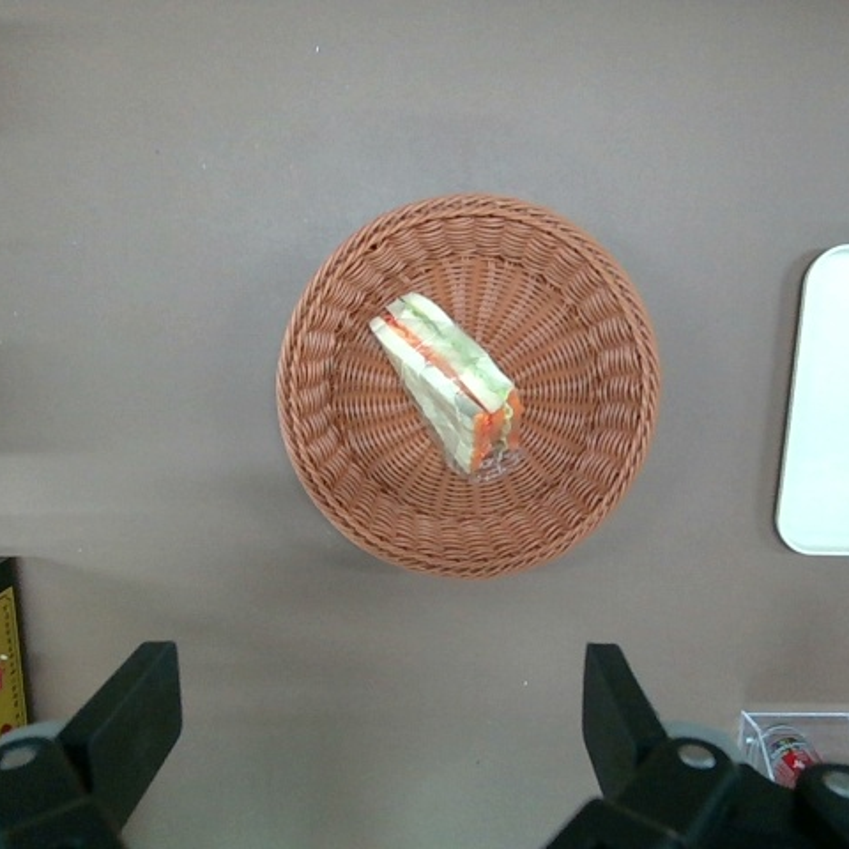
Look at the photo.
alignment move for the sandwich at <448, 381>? Right by 0.8 in, up by 1.4 in.
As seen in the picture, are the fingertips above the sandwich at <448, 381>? No.
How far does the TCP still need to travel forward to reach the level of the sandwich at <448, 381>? 12.3 in.
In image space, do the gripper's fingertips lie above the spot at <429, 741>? Yes.
